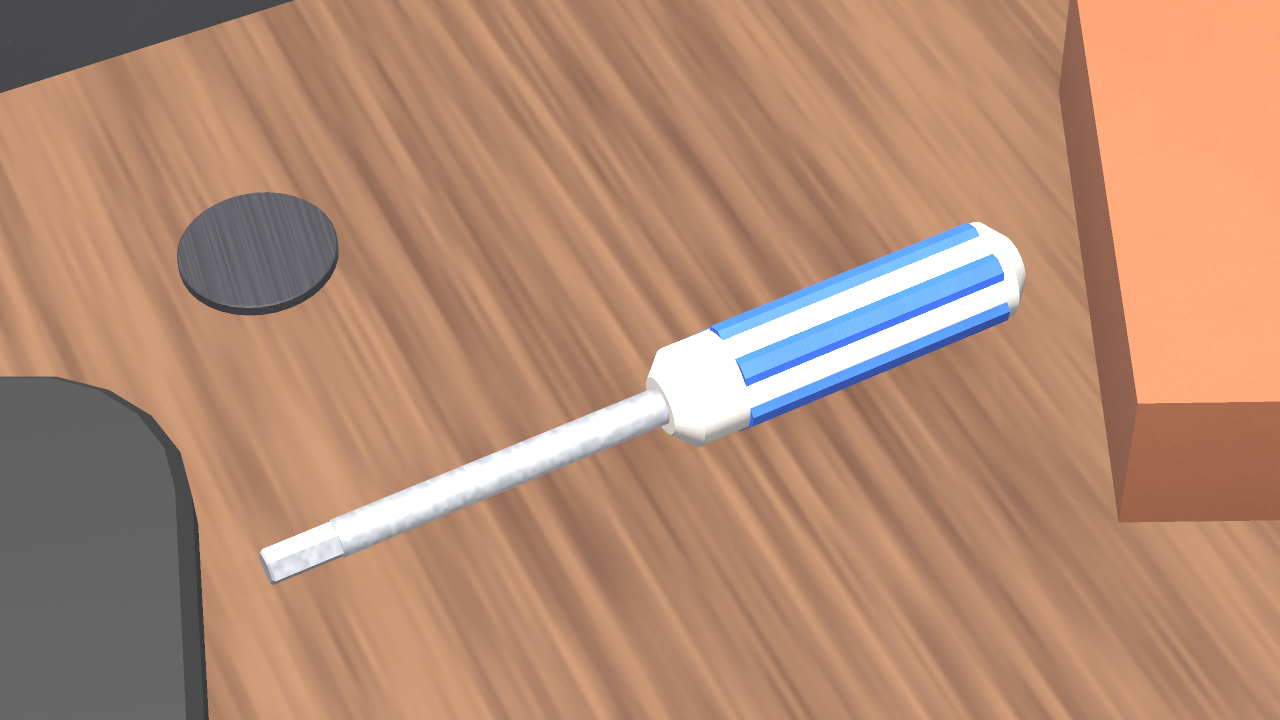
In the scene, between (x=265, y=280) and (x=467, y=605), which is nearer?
(x=467, y=605)

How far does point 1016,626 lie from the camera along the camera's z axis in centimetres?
38.0

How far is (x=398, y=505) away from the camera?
38.3 cm

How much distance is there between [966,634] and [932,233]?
0.238 feet

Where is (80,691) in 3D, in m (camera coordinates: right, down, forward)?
(-0.070, 0.041, 0.364)

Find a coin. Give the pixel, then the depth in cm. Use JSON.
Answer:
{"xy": [257, 253], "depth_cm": 42.5}

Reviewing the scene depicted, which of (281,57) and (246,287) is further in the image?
(281,57)

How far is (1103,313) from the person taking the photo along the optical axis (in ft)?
1.32

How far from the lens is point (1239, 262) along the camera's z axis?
0.39 metres

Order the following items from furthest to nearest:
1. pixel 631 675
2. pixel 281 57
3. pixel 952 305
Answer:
pixel 281 57 → pixel 952 305 → pixel 631 675

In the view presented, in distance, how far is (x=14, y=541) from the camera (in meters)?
0.38

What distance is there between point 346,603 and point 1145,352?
109 millimetres

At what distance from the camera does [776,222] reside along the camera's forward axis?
0.43 meters

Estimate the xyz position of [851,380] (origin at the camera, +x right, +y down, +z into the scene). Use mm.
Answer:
(29, 3, 400)

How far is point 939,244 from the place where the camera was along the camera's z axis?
0.41 m

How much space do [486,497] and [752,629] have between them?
0.04 meters

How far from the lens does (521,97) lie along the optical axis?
0.45m
